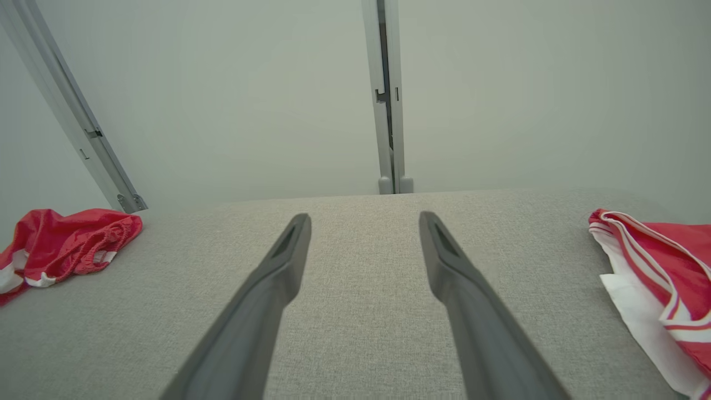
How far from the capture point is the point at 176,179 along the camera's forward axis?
1.003 m

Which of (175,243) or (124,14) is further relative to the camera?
(124,14)

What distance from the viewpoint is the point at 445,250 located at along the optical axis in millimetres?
87

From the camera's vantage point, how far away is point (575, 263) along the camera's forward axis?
308 millimetres

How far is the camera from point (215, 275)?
1.202 feet

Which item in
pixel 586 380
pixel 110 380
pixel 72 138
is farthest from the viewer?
pixel 72 138

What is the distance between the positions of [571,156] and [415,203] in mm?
579

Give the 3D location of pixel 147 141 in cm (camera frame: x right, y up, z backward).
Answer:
(-72.4, 19.7, -93.7)

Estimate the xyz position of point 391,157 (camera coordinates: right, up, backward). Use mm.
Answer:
(116, 129, -864)

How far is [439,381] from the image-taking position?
223 mm

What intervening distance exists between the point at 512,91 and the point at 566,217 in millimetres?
448

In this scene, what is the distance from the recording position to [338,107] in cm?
79.6

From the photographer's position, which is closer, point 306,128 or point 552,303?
point 552,303

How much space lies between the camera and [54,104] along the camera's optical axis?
78.7 cm

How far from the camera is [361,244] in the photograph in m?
0.380

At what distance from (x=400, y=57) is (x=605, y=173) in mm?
654

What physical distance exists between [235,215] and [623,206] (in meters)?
0.645

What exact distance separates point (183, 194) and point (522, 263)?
1116 mm

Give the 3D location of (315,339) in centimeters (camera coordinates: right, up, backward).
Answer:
(-3.9, -13.9, -26.8)

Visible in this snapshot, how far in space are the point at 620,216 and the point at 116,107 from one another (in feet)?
4.218

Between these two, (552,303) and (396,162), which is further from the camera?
(396,162)

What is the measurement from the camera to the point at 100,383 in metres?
0.260

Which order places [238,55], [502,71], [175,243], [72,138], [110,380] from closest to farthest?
[110,380] → [175,243] → [502,71] → [238,55] → [72,138]
